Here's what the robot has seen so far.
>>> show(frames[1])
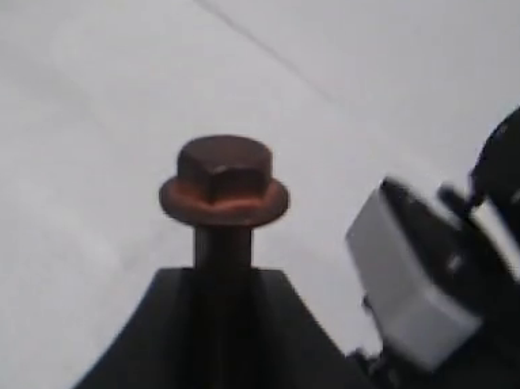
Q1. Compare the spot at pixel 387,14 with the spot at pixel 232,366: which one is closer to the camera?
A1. spot at pixel 232,366

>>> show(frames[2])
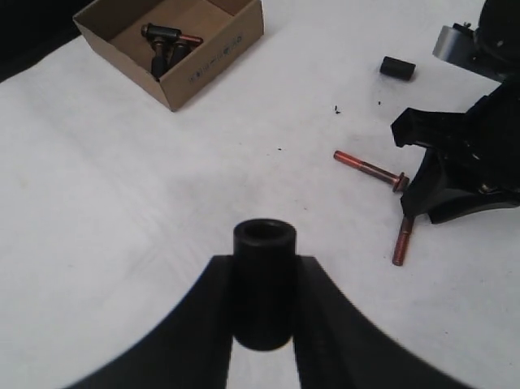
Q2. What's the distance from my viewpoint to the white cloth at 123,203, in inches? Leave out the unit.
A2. 15.5

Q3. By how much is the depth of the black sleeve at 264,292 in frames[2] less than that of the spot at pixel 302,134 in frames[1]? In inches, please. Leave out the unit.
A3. 17.9

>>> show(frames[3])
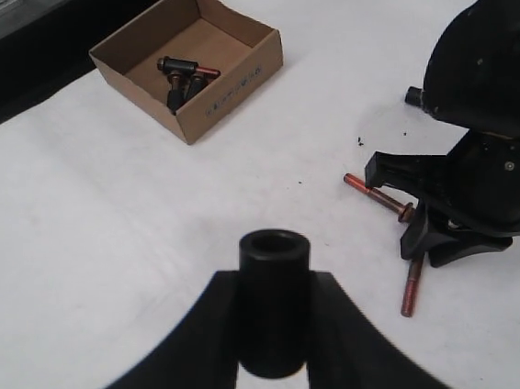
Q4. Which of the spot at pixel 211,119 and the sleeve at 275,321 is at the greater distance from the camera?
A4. spot at pixel 211,119

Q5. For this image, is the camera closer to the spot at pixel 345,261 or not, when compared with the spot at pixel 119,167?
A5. Yes

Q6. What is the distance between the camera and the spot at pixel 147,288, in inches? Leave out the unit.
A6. 15.9

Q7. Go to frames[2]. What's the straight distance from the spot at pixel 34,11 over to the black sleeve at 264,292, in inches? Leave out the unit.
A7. 21.4

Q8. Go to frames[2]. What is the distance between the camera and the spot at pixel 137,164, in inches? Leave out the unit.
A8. 16.3

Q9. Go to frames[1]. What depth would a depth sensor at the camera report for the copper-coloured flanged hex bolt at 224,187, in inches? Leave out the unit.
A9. 3.7

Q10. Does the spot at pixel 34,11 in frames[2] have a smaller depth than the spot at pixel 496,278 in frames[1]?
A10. No

